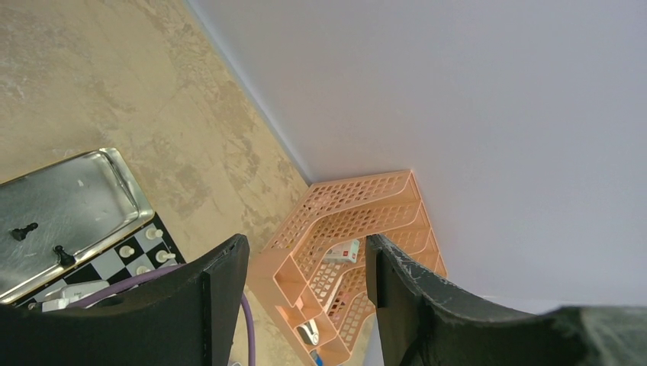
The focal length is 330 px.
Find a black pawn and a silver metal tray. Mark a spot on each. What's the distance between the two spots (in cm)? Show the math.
Black pawn: at (65, 259), depth ~ 40.9 cm
Silver metal tray: at (79, 196), depth ~ 43.8 cm
Gap across the image ~ 7.9 cm
Depth gap = 43.8 - 40.9 = 2.9 cm
Straight-line distance = sqrt(gap across the image**2 + depth gap**2) = sqrt(7.9**2 + 2.9**2) = 8.4 cm
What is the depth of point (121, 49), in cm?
51.0
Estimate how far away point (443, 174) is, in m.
0.713
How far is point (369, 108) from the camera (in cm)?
66.0
